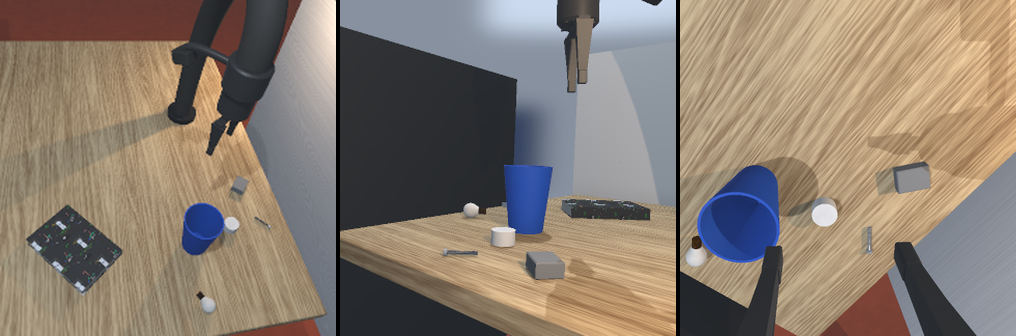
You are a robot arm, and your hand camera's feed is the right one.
The forward distance from the fingertips along the gripper's axis to the cup @ column 742, row 216 is 0.19 m.
To bring the tool in line with the bolt @ column 869, row 248, nudge it right.
Relative to the gripper, the bulb @ column 696, row 252 is on the left.
The gripper's remaining advance to be level with the block @ column 911, row 177 is 0.22 m.
